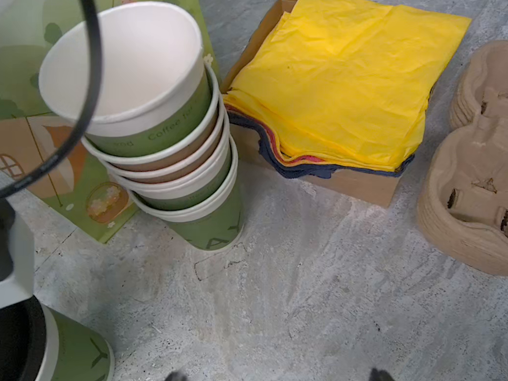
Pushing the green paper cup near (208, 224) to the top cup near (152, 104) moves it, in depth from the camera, closer
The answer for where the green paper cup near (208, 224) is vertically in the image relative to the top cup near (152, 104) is down.
